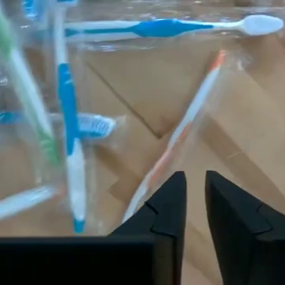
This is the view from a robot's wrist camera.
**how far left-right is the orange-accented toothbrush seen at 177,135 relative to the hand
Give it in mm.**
left 10

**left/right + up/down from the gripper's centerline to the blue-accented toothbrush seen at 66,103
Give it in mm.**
left 84, up 19

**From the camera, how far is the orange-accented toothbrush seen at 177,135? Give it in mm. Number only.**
195

